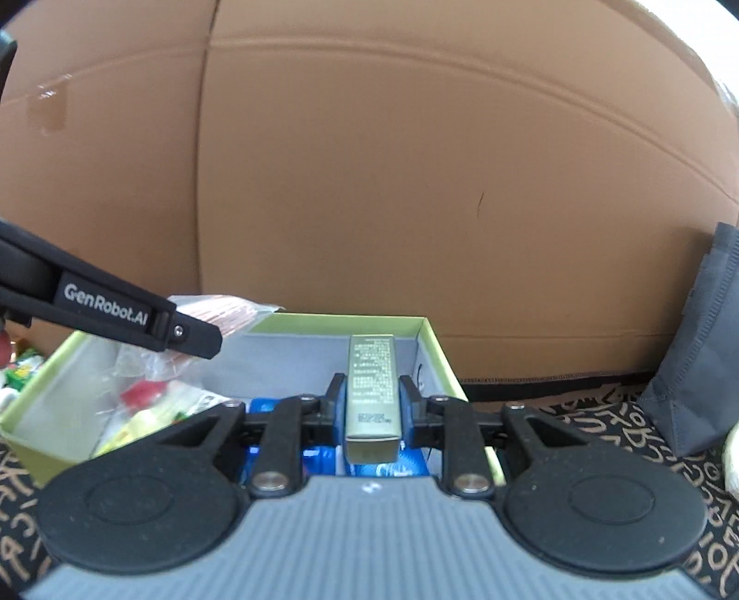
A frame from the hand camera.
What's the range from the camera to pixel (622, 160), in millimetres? 239 mm
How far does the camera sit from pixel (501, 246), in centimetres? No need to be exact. 26 cm
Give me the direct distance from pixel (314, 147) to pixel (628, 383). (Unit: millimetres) 447 mm
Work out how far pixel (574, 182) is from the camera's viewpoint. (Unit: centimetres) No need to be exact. 25 cm
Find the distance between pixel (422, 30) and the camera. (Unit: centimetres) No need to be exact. 19 cm
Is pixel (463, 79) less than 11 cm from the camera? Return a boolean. false
